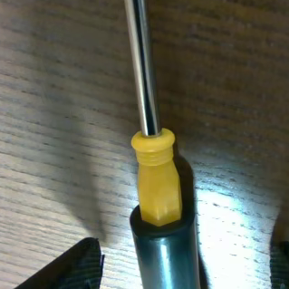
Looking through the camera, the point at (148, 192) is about 7.6 centimeters away.
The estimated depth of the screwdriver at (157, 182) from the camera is 7.5 centimeters.
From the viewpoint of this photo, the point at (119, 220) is 9.9 centimeters away.
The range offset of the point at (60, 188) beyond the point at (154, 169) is 2.3 centimeters.
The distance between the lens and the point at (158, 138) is 7.3 centimeters.
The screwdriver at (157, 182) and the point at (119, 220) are 3.1 centimeters apart.
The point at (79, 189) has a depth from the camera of 9.6 centimeters.
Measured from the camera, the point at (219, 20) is 6.6 centimeters away.
